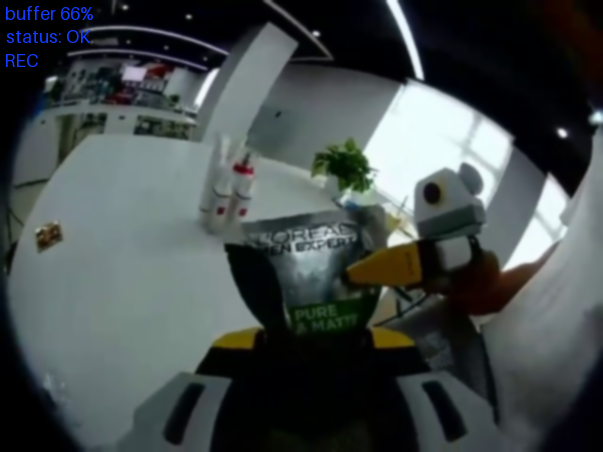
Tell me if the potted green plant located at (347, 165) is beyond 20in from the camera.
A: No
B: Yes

B

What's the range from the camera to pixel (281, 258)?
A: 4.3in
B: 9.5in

A

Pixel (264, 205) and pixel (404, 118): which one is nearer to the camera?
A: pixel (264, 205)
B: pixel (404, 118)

A

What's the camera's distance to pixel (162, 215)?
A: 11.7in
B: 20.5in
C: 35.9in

A

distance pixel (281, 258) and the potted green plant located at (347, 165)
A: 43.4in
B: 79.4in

A

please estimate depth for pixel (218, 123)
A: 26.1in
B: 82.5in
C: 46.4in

B

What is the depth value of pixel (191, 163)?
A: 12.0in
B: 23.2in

B

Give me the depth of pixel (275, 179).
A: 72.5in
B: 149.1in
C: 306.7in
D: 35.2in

D

